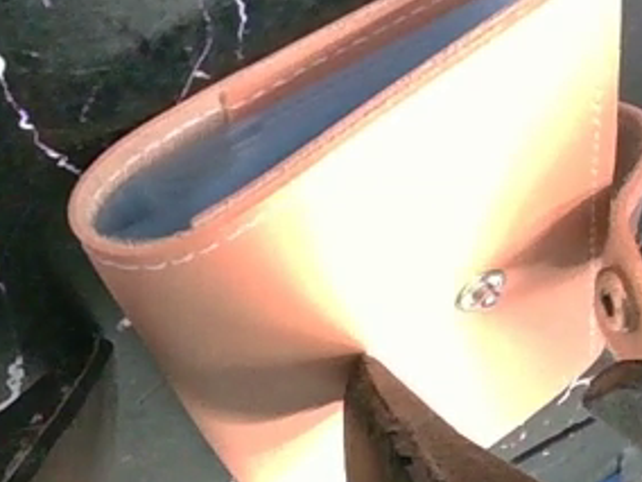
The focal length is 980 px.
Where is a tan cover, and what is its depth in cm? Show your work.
Pixel: (471, 179)
Edges: (168, 374), (626, 106)
Span in pixels = √((626 - 168)² + (374 - 106)²) = 531 px
Actual span ≈ 7.5 cm
Distance = focal length · actual span / span in pixels = 980 · 7.5 / 531 = 13.8 cm
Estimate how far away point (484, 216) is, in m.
0.138
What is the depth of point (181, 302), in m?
0.117
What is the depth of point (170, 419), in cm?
17.2
